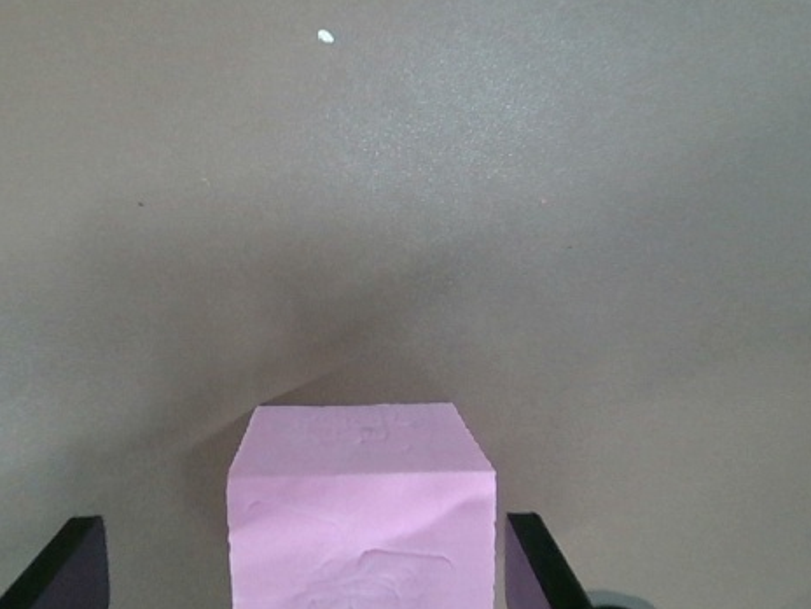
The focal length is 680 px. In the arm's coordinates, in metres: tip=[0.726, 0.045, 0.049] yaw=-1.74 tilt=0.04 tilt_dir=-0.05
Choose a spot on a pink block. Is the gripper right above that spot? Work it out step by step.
Pink block: at (362, 548)
Where the gripper would land: (305, 525)
Error right in the image ~ 0.014 m
Error up in the image ~ -0.003 m
Image right, in the arm's axes = (cos(yaw), sin(yaw)) = (cos(-1.74), sin(-1.74)) = (-0.168, -0.986)
Image up, in the arm's axes = (-sin(yaw), cos(yaw)) = (0.986, -0.168)
Move = error right * image right + error up * image up = 0.014 * (-0.168, -0.986) + (-0.003) * (0.986, -0.168) = (-0.005, -0.013) m
New position = tip + move = (0.726, 0.045) + (-0.005, -0.013) = (0.721, 0.032) m
Length of the move = sqrt((-0.005)**2 + (-0.013)**2) = 0.014 m
Lined up (within 0.02 m)? 0.014 < 0.02, so yes
